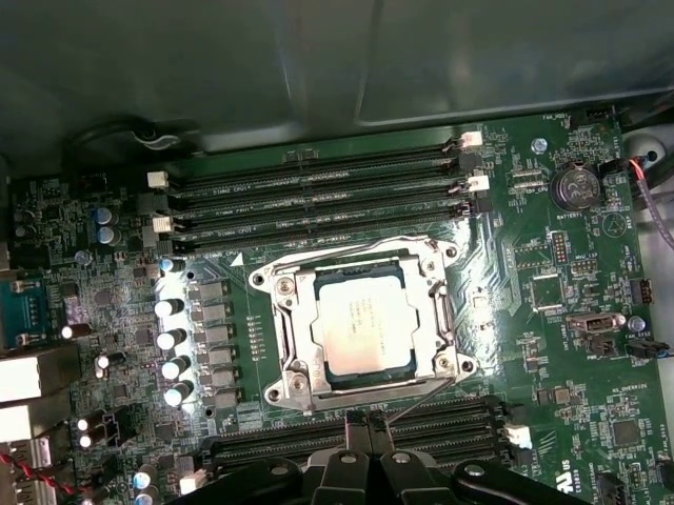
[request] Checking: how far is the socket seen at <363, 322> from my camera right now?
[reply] Around 194 millimeters.
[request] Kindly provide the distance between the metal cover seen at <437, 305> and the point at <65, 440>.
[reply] Around 184 millimeters.
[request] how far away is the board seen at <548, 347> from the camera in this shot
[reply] Around 204 millimeters.
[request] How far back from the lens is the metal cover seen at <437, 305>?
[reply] Around 197 millimeters.
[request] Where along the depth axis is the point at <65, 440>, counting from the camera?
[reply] Around 192 millimeters.
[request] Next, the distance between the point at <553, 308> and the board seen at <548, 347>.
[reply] Around 19 millimeters.
